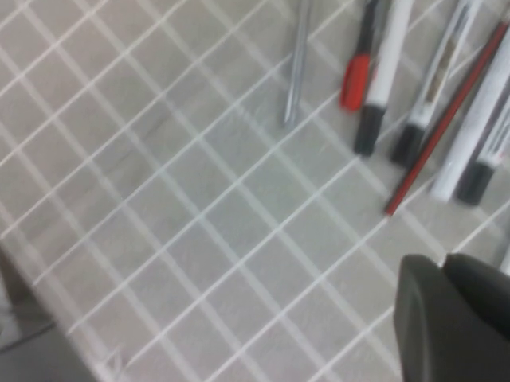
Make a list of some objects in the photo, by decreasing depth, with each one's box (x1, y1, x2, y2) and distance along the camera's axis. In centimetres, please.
1. red pencil: [384, 14, 510, 216], 36.3 cm
2. red and black marker: [340, 0, 379, 111], 36.2 cm
3. white marker: [354, 0, 414, 156], 35.9 cm
4. white marker: [391, 0, 483, 168], 35.7 cm
5. white marker: [431, 30, 510, 201], 35.3 cm
6. white marker: [457, 91, 510, 205], 34.8 cm
7. white marker: [499, 245, 510, 276], 33.5 cm

